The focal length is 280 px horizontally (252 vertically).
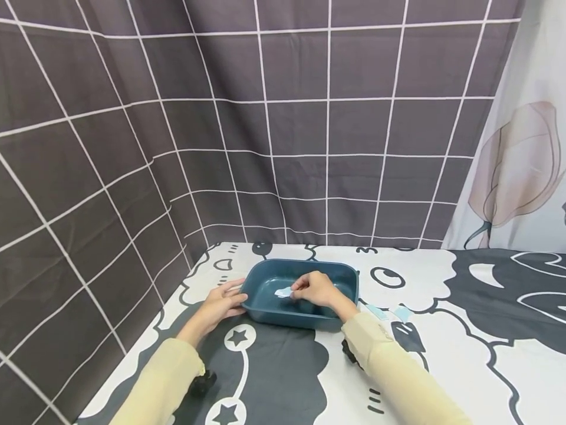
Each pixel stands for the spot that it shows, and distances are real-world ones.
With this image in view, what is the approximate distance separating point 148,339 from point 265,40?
67.4 centimetres

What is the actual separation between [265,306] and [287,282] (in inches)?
3.24

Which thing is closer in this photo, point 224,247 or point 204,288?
point 204,288

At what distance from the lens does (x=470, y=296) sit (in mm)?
566

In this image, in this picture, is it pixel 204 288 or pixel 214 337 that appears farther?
pixel 204 288

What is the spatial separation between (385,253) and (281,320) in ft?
1.130

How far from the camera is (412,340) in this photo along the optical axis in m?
0.494

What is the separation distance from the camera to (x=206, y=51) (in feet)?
1.751

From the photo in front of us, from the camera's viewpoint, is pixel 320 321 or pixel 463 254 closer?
pixel 320 321

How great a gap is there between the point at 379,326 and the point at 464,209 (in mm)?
413

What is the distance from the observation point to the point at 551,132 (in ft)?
1.576

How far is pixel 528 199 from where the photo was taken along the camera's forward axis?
0.569 m

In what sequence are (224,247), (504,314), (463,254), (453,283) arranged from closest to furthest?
(504,314), (453,283), (463,254), (224,247)

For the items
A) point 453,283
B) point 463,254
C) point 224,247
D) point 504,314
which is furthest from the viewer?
point 224,247

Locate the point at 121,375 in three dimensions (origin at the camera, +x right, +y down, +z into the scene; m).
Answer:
(-0.284, 0.320, 0.508)

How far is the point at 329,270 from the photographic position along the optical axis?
64.2 centimetres

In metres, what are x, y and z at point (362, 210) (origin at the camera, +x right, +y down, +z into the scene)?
(0.201, -0.006, 0.685)

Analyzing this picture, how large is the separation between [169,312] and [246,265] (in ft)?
0.691

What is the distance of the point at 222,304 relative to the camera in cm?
51.7

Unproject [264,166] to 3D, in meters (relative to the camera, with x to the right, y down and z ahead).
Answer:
(-0.044, -0.122, 0.674)

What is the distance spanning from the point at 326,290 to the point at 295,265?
198 millimetres

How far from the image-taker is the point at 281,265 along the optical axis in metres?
0.685

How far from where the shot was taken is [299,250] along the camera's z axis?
2.565ft
